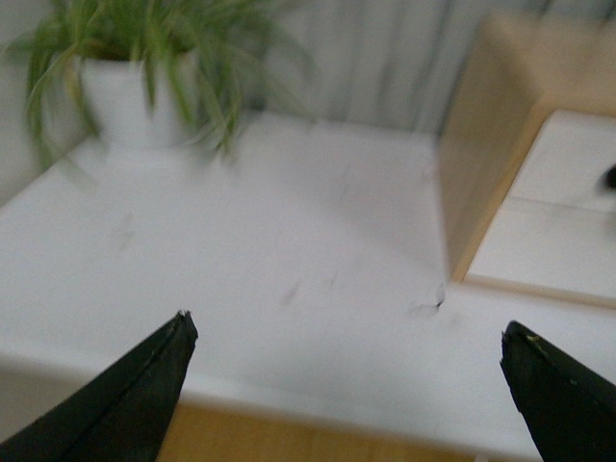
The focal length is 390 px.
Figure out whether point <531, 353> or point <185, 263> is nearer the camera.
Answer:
point <531, 353>
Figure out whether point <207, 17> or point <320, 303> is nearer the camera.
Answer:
point <320, 303>
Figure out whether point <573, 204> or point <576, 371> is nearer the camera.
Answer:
point <576, 371>
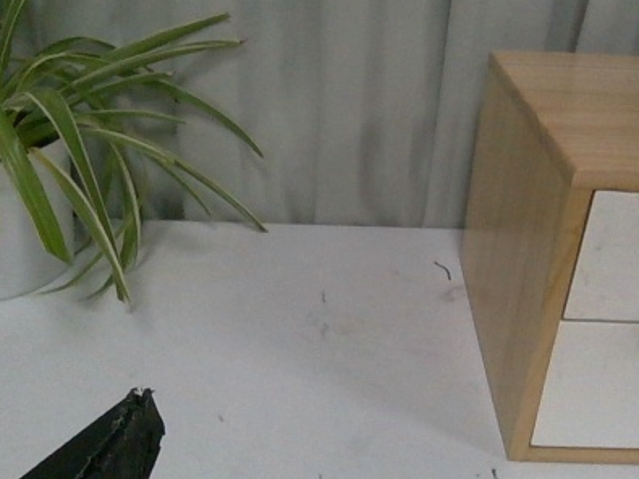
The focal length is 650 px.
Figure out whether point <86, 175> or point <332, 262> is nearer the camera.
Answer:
point <86, 175>
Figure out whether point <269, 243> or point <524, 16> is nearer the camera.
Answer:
point <524, 16>
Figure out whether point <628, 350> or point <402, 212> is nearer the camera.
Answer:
point <628, 350>
